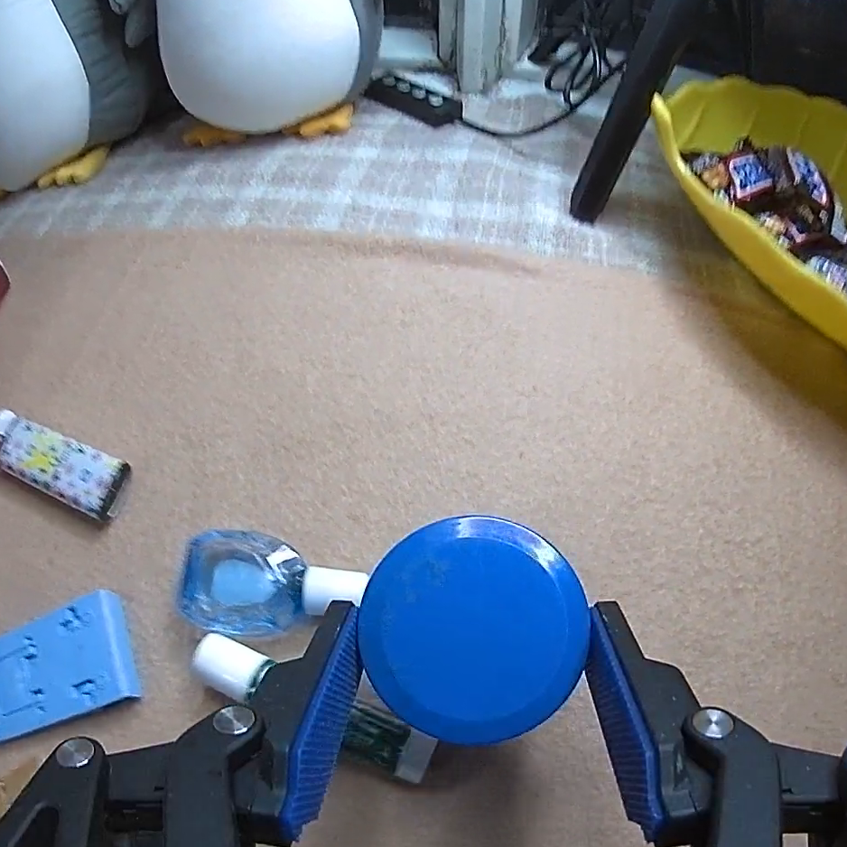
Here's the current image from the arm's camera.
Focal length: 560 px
In terms of the image's left and right, which way does the small bottle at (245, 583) go to reach the blue lid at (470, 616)?
1) left
2) right
2)

To bring the blue lid over to the lighter, does the robot need to move it down or up in the image?
1) up
2) down
1)

left or right: which way does the blue lid go to reach the lighter?
1) right
2) left
2)

versus the lighter, is the blue lid farther or closer in camera depth?
1) farther
2) closer
2)

Compared with 0.023 m, is the blue lid wider?
1) Yes
2) No
1)

